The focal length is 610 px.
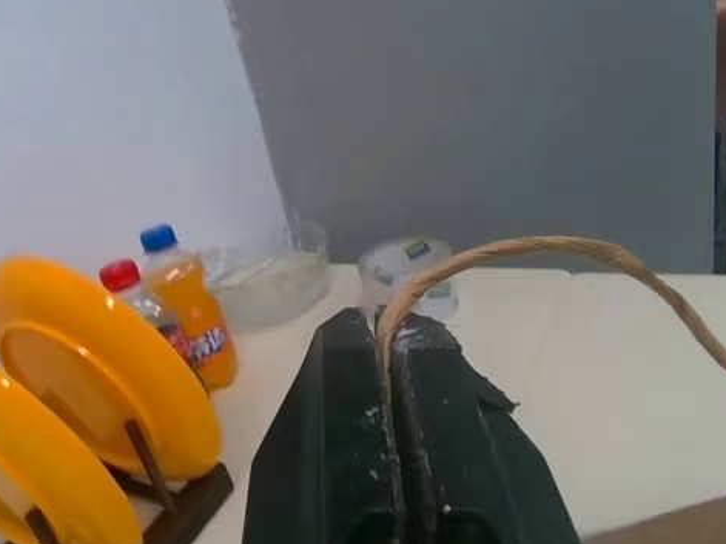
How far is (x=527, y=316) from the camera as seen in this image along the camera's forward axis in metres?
0.540

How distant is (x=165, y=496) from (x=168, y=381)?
3.32 inches

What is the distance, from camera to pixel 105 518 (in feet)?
1.033

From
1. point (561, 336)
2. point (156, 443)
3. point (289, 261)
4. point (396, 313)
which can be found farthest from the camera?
point (289, 261)

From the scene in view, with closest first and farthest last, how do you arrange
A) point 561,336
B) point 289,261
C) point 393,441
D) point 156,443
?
1. point 393,441
2. point 156,443
3. point 561,336
4. point 289,261

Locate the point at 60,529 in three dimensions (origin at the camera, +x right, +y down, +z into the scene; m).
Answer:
(-0.157, 0.134, 0.306)

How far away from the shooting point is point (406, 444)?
0.216 ft

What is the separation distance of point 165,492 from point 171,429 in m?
0.048

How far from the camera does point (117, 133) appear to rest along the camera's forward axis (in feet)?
1.967

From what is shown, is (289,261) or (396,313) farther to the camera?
(289,261)

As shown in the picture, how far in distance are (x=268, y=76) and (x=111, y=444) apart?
52.5 cm

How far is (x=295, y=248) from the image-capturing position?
710 mm

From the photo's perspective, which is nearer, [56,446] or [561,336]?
[56,446]

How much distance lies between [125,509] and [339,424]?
0.308m

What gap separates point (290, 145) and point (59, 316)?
1.670ft

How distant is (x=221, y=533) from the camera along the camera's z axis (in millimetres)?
385

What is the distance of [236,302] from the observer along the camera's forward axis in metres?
0.602

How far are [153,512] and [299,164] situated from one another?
50.8cm

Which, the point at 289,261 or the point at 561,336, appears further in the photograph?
the point at 289,261

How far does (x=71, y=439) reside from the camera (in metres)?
0.291

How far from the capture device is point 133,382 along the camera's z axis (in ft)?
1.111

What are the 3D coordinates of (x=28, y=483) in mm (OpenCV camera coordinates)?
(-162, 102, 284)

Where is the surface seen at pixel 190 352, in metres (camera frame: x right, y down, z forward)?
(-0.141, 0.066, 0.491)
